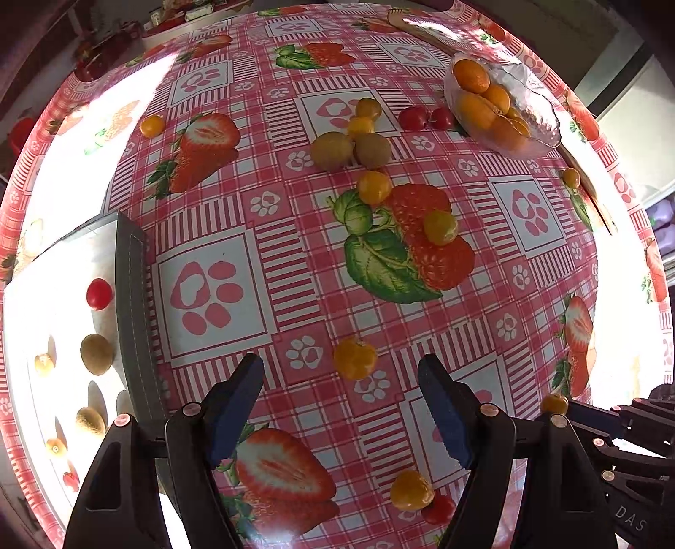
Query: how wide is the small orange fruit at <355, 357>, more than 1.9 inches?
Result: No
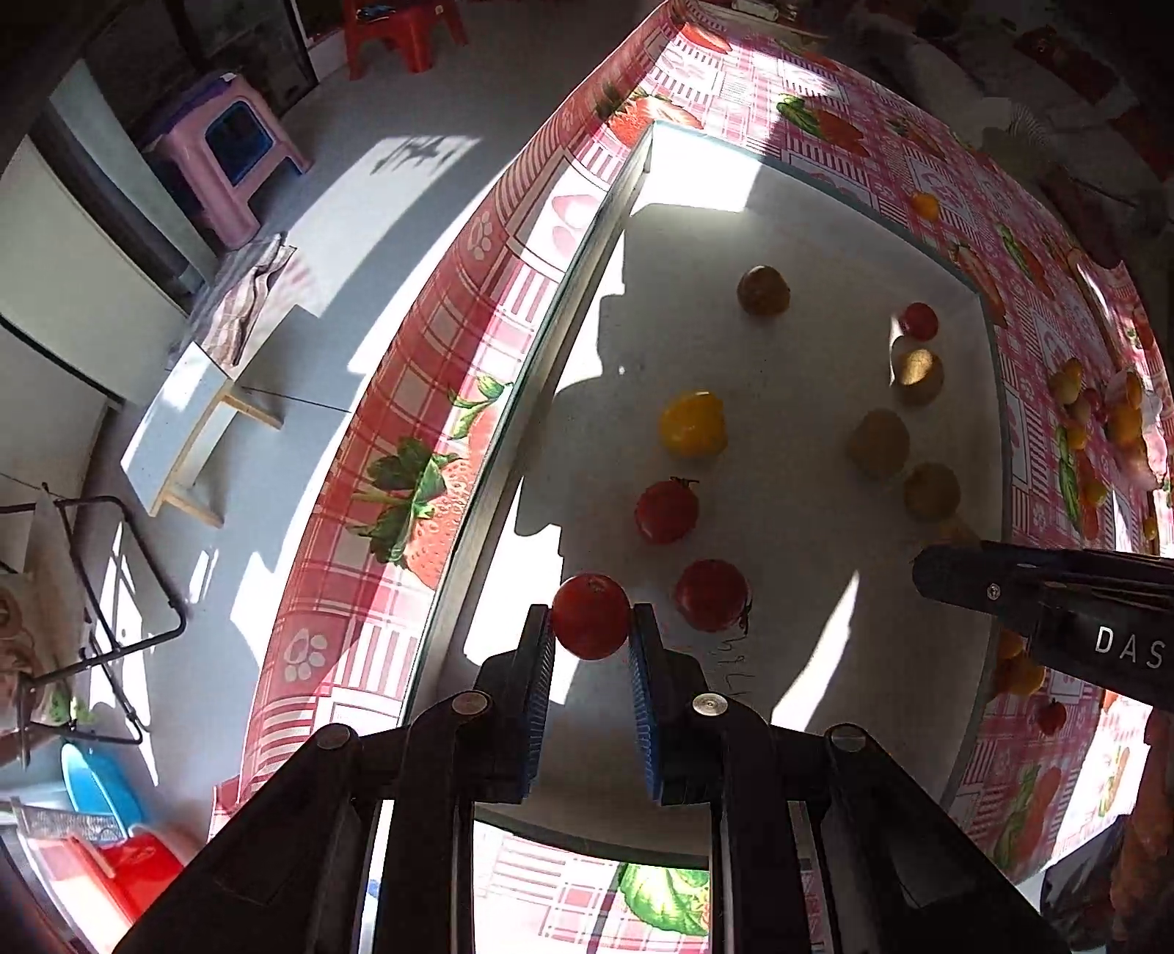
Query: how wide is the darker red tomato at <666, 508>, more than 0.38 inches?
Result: Yes
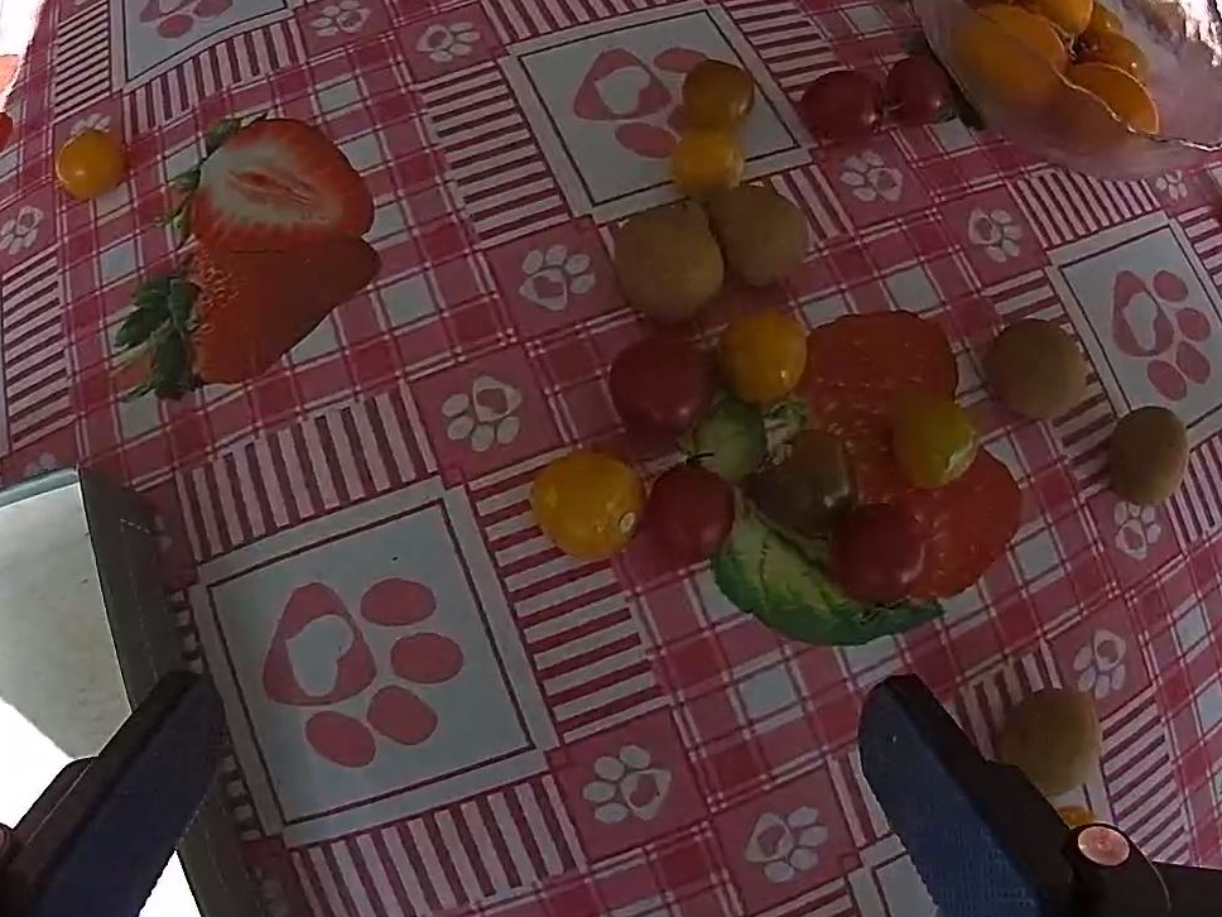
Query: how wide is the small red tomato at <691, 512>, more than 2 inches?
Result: No
